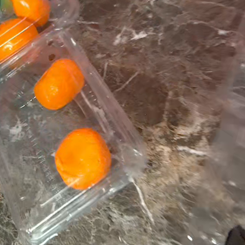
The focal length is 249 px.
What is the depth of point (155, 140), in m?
0.272
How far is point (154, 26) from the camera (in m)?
0.319
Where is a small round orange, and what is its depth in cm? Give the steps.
Location: (83, 157)
Edge pixels: (67, 135), (98, 182)
Apparent span = √((98 − 67)² + (182 − 135)²) = 56 px
Real span ≈ 5.3 cm
Depth = focal length × real span ÷ apparent span = 249 × 5.3 ÷ 56 = 23.6 cm
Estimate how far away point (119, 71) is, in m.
0.312
